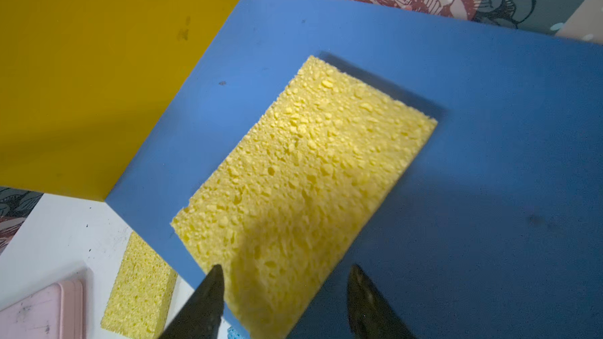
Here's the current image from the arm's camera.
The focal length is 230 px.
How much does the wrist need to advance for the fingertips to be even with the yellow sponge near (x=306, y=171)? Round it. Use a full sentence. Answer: The along-axis distance from the fingertips to the yellow sponge near (x=306, y=171) works out to 3 cm.
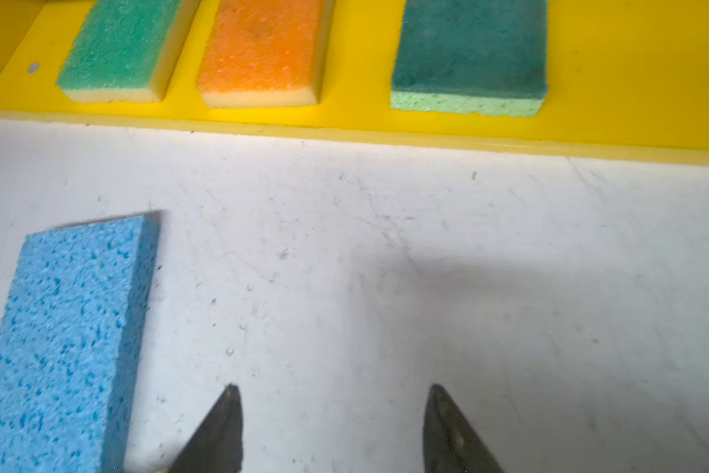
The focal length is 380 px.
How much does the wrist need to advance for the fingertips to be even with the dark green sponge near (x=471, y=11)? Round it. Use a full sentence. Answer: The along-axis distance from the fingertips to the dark green sponge near (x=471, y=11) works out to 15 cm.
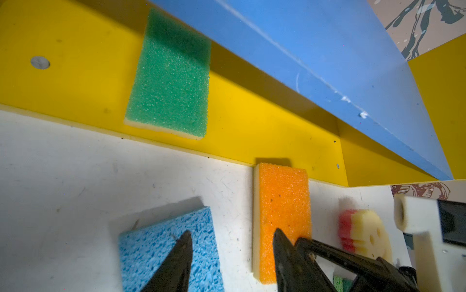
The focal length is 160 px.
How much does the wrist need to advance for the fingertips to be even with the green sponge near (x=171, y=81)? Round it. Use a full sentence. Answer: The along-axis distance from the fingertips to the green sponge near (x=171, y=81) works out to 10 cm.
